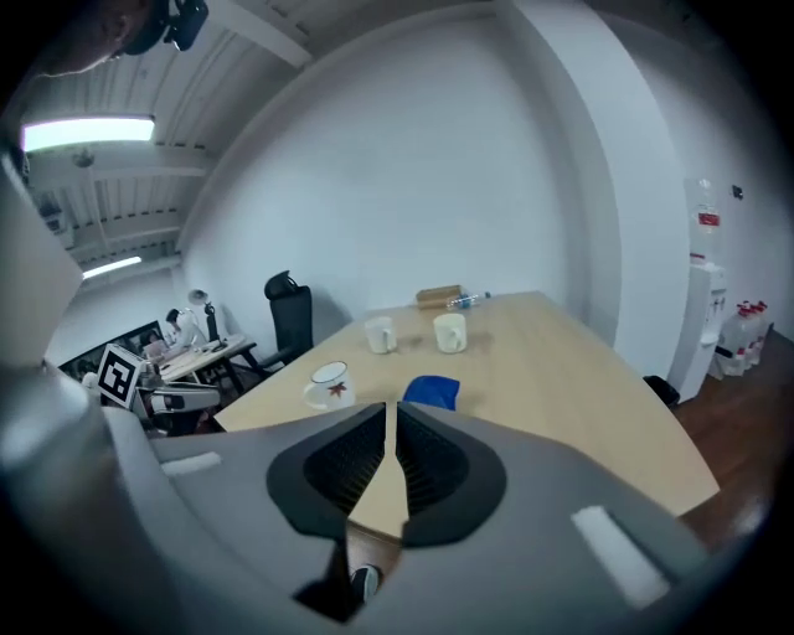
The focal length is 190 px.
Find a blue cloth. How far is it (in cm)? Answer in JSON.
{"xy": [437, 391], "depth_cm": 29.1}
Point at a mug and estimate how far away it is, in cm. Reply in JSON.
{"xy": [331, 391], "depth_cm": 33.5}
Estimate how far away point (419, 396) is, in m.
0.28
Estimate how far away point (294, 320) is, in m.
1.17
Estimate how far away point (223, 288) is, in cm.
193.4
